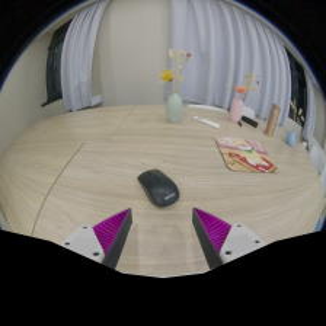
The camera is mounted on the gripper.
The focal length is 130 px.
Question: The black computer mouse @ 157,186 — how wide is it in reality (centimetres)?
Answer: 5.8cm.

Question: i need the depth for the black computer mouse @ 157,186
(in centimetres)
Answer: 24.4cm.

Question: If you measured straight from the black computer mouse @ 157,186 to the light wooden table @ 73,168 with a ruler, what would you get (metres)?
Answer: 0.273m.

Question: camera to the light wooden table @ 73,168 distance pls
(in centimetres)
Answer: 31.6cm.

